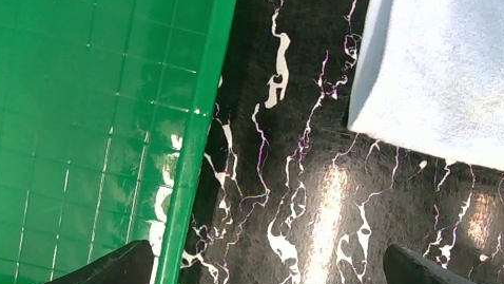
[request] What is the separation between the fingertips and the light blue towel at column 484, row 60? Tell me briefly.
[reply] 232 mm, roughly.
[request] What is the current distance between the fingertips and the green tray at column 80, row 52? Tell me briefly.
[reply] Around 225 mm to the green tray.
